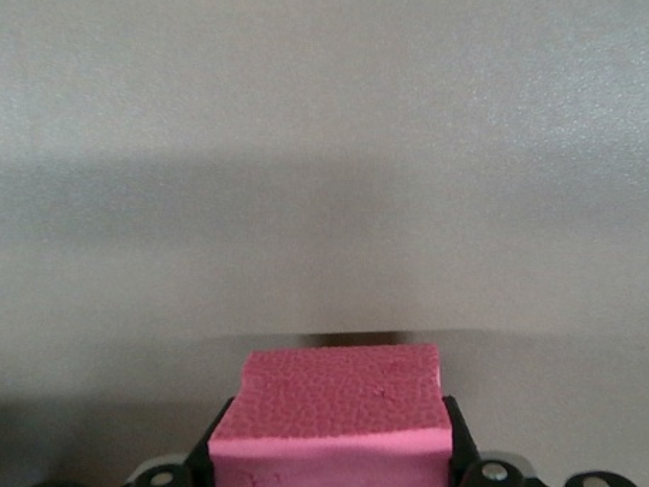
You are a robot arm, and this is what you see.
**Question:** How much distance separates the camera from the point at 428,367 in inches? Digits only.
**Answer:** 6.2

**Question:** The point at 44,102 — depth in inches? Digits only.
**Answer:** 7.8

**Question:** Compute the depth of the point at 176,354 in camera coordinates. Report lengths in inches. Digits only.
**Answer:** 8.0

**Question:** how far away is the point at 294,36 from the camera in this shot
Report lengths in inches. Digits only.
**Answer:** 7.3

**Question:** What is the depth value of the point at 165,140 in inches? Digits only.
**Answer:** 7.7

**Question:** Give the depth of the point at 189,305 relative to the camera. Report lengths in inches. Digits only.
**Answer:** 7.9

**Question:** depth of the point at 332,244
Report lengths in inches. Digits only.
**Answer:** 7.6

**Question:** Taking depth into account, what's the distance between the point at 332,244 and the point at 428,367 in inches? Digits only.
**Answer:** 2.3

